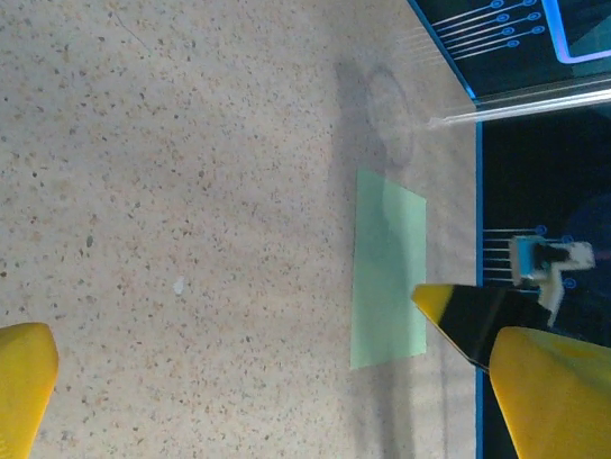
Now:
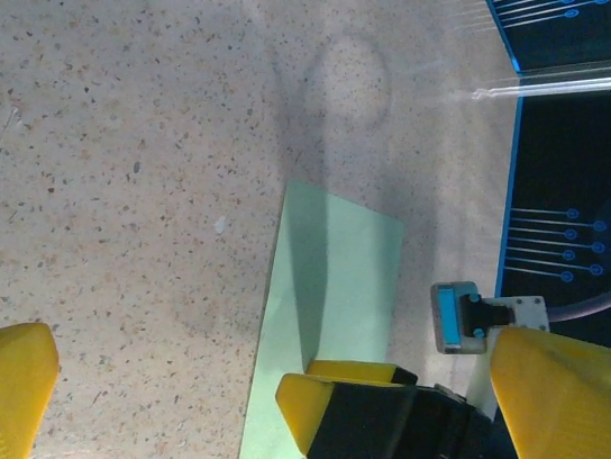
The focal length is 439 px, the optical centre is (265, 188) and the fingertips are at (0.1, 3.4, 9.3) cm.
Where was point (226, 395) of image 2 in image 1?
[198, 455]
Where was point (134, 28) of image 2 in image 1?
[79, 112]
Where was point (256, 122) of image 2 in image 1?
[208, 182]
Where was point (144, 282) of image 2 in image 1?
[104, 352]
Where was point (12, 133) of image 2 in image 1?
out of view
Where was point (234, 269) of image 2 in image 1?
[196, 327]
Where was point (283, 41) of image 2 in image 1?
[229, 103]
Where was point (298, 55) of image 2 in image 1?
[245, 114]
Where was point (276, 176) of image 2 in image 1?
[233, 231]
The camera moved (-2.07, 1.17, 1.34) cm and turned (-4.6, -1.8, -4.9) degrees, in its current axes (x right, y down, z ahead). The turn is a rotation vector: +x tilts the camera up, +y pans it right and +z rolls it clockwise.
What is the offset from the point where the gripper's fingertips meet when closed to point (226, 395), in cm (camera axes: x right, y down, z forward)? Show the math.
Same point in image 1: (198, 455)
Lens distortion: small
Corrected for the turn = (198, 455) rotated by (4.6, 1.8, 4.9) degrees = (195, 402)
Parallax in x = 195 - 226 = -31 px
Pixels from centre = 195 - 265 = -70 px
Depth = (focal length * move right - pixels from centre * move ahead) / parallax = (439 * (-2.07) - (-70) * 1.34) / (-31) = (-908.73 - (-93.8)) / (-31) = -814.93 / (-31) = 26.3 cm
Right of the camera = (x - centre x) * depth / focal length = (226 - 265) * 26.3 / 439 = -2.3 cm
Down from the camera = (y - centre y) * depth / focal length = (395 - 188) * 26.3 / 439 = 12.4 cm
From the fingertips = (right, down, depth) - fingertips = (-2.3, 12.4, 26.3) - (0.1, 3.4, 9.3) = (-2.4, 9.0, 17.0) cm
Would closing now pinch that exact spot? no
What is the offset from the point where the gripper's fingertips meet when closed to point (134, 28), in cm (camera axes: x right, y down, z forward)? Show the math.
Same point in image 1: (79, 112)
Lens distortion: small
Corrected for the turn = (79, 112) rotated by (4.6, 1.8, 4.9) degrees = (100, 61)
Parallax in x = 100 - 134 = -34 px
Pixels from centre = 100 - 265 = -165 px
Depth = (focal length * move right - pixels from centre * move ahead) / parallax = (439 * (-2.07) - (-165) * 1.34) / (-34) = (-908.73 - (-221.1)) / (-34) = -687.63 / (-34) = 20.2 cm
Right of the camera = (x - centre x) * depth / focal length = (134 - 265) * 20.2 / 439 = -6.0 cm
Down from the camera = (y - centre y) * depth / focal length = (28 - 188) * 20.2 / 439 = -7.4 cm
From the fingertips = (right, down, depth) - fingertips = (-6.0, -7.4, 20.2) - (0.1, 3.4, 9.3) = (-6.1, -10.8, 10.9) cm
Would closing now pinch that exact spot? no
